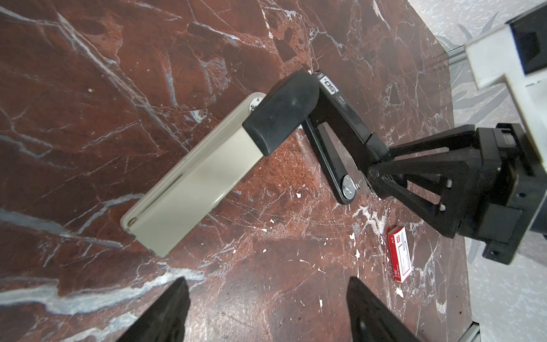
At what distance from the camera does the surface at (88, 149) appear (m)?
approx. 0.122 m

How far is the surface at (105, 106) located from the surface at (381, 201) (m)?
approx. 0.348 m

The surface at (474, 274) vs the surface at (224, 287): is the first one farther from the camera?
yes

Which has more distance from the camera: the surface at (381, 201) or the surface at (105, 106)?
the surface at (381, 201)

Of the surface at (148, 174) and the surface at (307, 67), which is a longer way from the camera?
the surface at (307, 67)

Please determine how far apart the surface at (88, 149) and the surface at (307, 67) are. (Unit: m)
approx. 0.222 m

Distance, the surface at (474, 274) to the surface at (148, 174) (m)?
approx. 0.829 m

